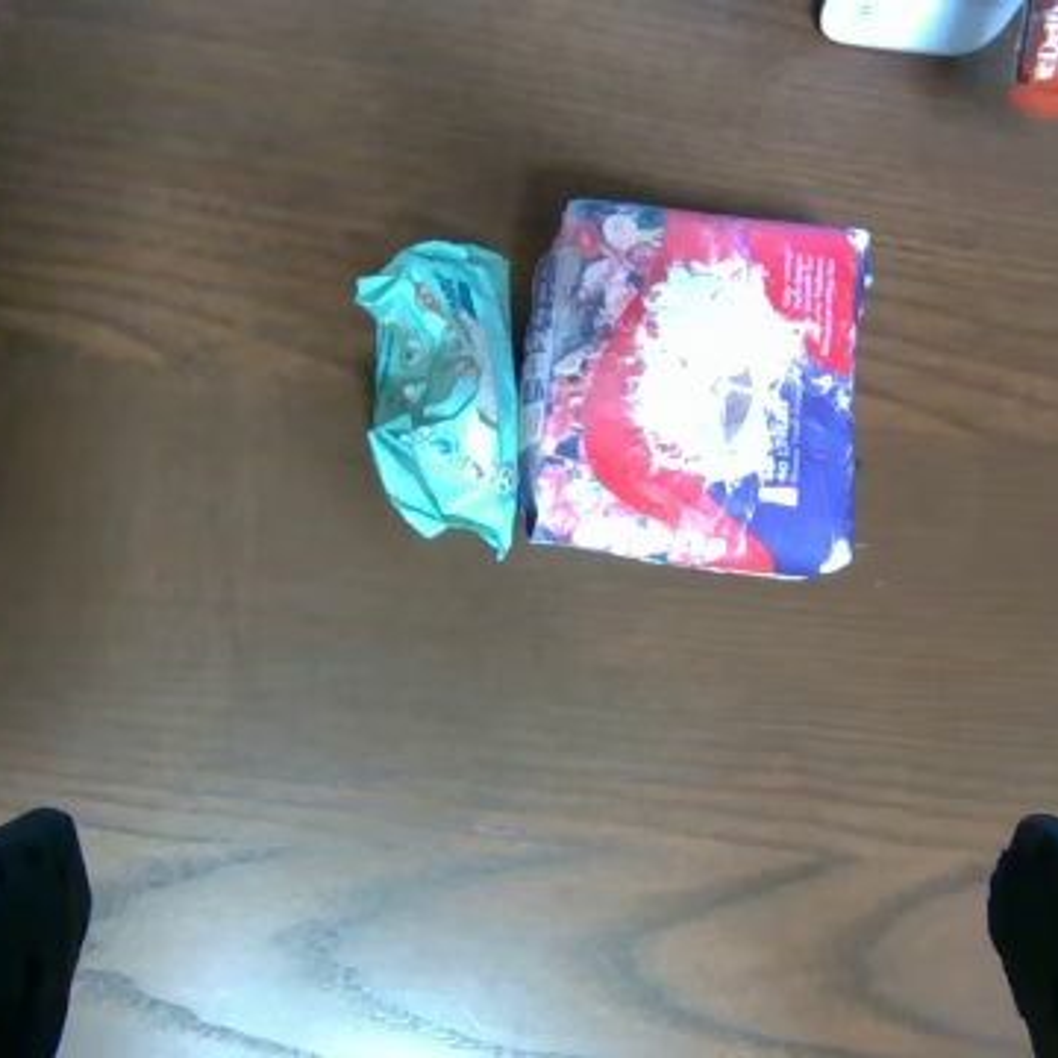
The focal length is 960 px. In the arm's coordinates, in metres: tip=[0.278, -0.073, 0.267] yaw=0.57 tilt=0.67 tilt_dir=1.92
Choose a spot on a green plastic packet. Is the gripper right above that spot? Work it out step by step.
Green plastic packet: at (445, 436)
Where the gripper would land: (401, 753)
Error right in the image ~ 0.010 m
Error up in the image ~ 0.114 m
Image right, in the arm's axes = (cos(yaw), sin(yaw)) = (cos(0.57), sin(0.57)) = (0.842, 0.540)
Image up, in the arm's axes = (-sin(yaw), cos(yaw)) = (-0.540, 0.842)
Move = error right * image right + error up * image up = 0.010 * (0.842, 0.540) + 0.114 * (-0.540, 0.842) = (-0.053, 0.101) m
Goal = tip + move = (0.278, -0.073) + (-0.053, 0.101) = (0.225, 0.028) m
Length of the move = sqrt((-0.053)**2 + 0.101**2) = 0.114 m
Lined up (within 0.02 m)? 0.114 >= 0.02, so no
